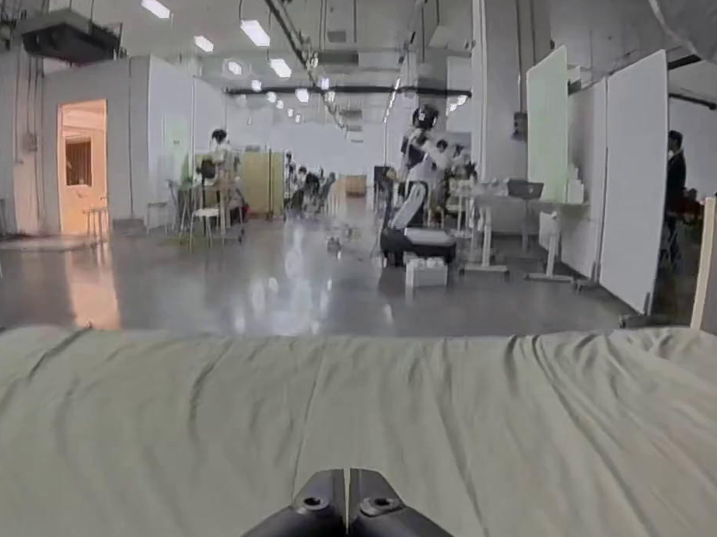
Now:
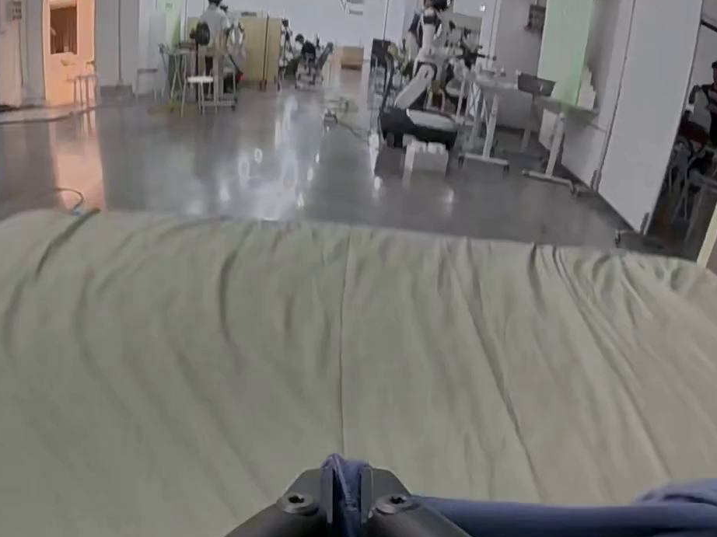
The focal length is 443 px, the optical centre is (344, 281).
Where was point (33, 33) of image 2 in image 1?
[48, 165]
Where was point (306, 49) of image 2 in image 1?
[309, 180]
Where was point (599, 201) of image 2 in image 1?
[602, 292]
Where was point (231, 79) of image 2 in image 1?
[237, 211]
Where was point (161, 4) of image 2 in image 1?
[169, 141]
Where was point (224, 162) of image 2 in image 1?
[236, 291]
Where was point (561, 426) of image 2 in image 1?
[529, 502]
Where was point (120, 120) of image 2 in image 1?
[133, 252]
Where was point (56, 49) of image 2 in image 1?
[71, 181]
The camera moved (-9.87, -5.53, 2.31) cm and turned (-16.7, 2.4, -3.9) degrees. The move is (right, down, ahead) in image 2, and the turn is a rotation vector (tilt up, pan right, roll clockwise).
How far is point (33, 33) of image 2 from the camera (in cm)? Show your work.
Same point in image 1: (48, 165)
Lens distortion: too large to triangulate
Depth by eye ≈ 502.6 cm
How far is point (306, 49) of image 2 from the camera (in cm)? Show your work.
Same point in image 1: (309, 180)
Lens distortion: too large to triangulate
Depth by eye ≈ 611.9 cm
